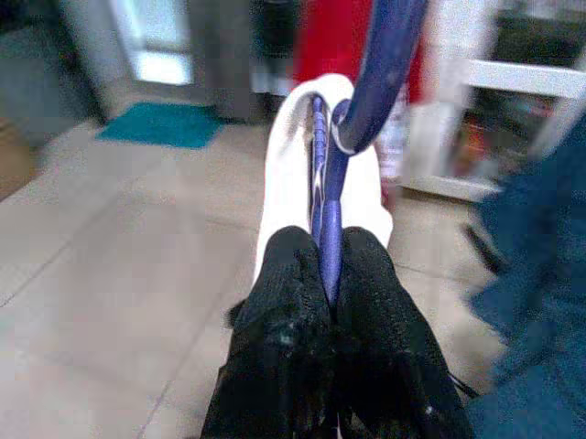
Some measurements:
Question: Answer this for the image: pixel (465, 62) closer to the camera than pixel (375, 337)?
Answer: no

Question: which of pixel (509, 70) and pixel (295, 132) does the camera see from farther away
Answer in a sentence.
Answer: From the camera's viewpoint, the farther of pixel (509, 70) and pixel (295, 132) is pixel (509, 70).

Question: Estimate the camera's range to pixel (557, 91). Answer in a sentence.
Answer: In this image, the depth of pixel (557, 91) is roughly 90.3cm.

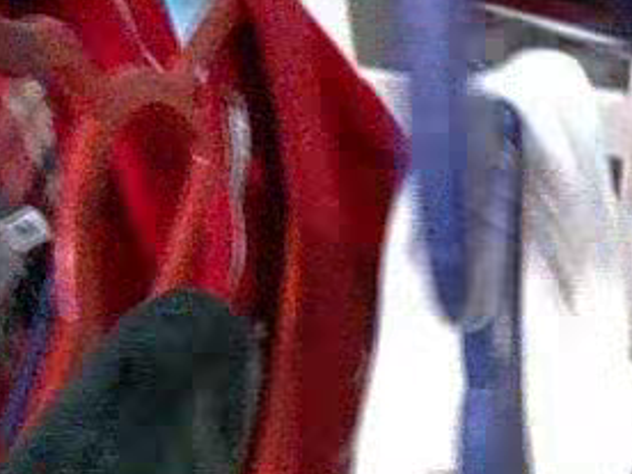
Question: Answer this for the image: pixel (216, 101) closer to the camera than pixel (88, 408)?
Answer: no

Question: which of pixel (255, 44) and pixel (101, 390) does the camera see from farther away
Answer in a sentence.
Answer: From the camera's viewpoint, the farther of pixel (255, 44) and pixel (101, 390) is pixel (255, 44).

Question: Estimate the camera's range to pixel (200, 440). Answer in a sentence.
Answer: In this image, the depth of pixel (200, 440) is roughly 8.8cm.

